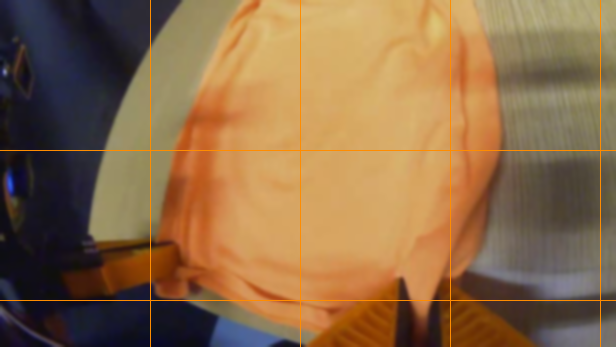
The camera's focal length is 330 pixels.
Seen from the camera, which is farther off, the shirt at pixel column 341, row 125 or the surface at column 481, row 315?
The shirt at pixel column 341, row 125

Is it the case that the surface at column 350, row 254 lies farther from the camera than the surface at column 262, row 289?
No

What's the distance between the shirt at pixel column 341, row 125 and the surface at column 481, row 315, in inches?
~5.8 inches

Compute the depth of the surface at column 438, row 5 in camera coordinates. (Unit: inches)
~7.6 inches

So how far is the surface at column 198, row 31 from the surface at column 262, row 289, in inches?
~17.3 inches

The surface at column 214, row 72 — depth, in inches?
~12.7 inches

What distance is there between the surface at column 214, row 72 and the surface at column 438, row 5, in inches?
~9.3 inches

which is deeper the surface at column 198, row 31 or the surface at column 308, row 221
The surface at column 198, row 31

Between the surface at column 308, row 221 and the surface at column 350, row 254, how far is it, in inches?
~1.4 inches

